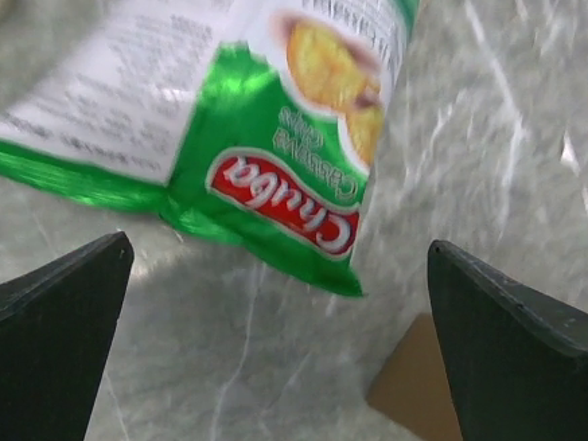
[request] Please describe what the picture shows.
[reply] A green-and-white snack bag with a red logo lies on a grey, marble-patterned surface, with a brown object partly visible near the dark gripper fingers at the lower edge.
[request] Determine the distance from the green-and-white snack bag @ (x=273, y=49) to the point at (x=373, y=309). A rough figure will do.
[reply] about 169 mm
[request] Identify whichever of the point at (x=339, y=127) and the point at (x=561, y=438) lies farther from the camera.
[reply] the point at (x=339, y=127)
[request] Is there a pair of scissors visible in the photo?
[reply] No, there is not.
